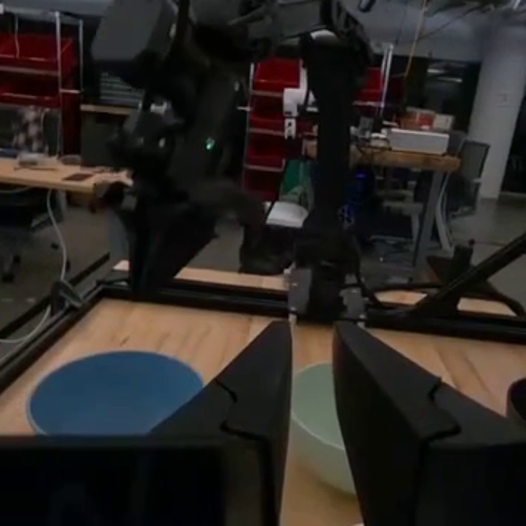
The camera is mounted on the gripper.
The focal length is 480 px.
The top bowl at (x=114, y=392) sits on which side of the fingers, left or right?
Easy: left.
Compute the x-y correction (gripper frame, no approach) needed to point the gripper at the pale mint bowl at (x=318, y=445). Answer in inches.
Move the gripper 0.9 in right and 8.6 in down.
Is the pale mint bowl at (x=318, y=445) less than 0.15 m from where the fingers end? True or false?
false
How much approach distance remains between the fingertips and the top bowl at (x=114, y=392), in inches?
It's 12.2 in.
